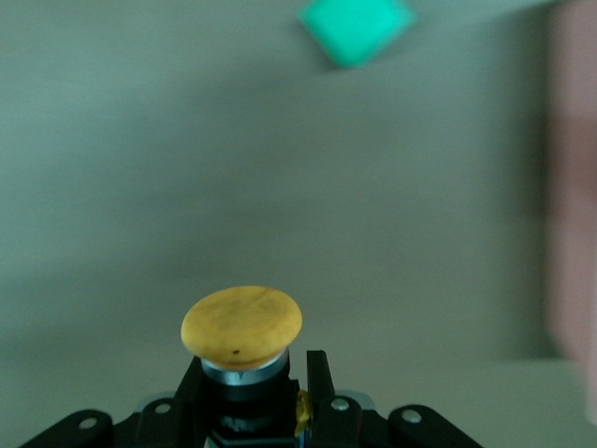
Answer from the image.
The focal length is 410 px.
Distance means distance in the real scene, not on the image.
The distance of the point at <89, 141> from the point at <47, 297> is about 210 mm.
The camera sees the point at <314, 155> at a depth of 360 mm.
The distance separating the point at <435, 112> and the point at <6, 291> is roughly 512 mm.
